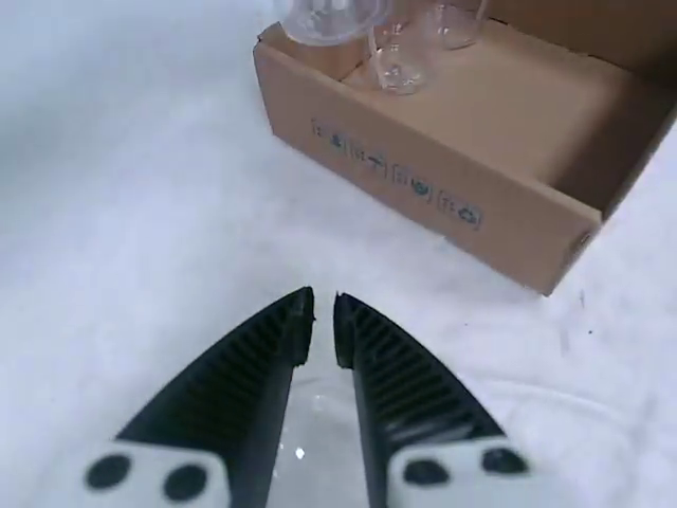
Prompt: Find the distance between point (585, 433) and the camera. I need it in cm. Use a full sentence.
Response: Point (585, 433) is at a depth of 18.1 centimeters.

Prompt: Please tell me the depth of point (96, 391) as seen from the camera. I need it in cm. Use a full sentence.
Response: The camera depth at point (96, 391) is 20.4 centimeters.

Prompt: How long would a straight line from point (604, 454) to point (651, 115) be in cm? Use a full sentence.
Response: Measured point to point, point (604, 454) and point (651, 115) are 18.4 centimeters apart.

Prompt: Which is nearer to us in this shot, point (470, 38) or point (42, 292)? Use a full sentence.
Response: Of point (470, 38) and point (42, 292), nearest the camera position is point (42, 292).

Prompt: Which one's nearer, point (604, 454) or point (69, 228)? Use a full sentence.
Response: Comparing how far point (604, 454) and point (69, 228) are from the camera, the nearer is point (604, 454).

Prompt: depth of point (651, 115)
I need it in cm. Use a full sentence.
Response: Point (651, 115) appears at a camera distance of 25.9 centimeters.

